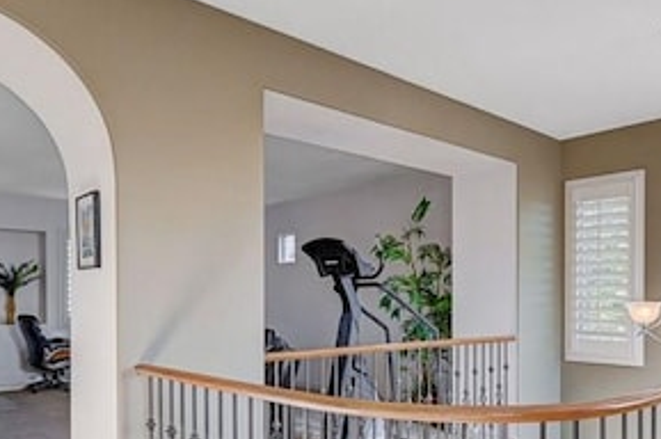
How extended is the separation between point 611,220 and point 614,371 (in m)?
1.30

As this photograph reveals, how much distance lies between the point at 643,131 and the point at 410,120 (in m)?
2.11

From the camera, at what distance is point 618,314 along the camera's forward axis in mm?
4816

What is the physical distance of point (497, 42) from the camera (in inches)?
139

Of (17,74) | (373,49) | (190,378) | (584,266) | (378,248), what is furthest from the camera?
(378,248)

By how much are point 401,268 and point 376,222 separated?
73 cm

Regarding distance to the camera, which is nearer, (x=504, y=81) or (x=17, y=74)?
(x=17, y=74)

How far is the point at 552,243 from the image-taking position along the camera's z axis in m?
5.30

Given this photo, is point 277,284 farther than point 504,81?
Yes

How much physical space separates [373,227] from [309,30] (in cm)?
427

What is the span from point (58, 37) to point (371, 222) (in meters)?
5.12

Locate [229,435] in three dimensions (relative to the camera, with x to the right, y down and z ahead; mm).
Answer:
(-511, 1155, 3164)

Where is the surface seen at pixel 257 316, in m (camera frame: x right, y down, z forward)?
(-0.37, 0.55, 3.31)

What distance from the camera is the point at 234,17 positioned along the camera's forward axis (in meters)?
3.44

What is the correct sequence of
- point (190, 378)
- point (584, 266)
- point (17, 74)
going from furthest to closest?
point (584, 266), point (17, 74), point (190, 378)

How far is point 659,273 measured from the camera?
4.56m

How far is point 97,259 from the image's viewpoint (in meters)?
3.03

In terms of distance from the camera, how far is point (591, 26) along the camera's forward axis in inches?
128

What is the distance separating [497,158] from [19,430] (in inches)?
195

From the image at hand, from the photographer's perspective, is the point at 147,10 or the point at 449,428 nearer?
the point at 147,10

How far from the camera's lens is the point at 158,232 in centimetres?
303

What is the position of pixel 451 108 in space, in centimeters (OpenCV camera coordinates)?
(94, -79, 457)

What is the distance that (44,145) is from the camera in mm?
6066
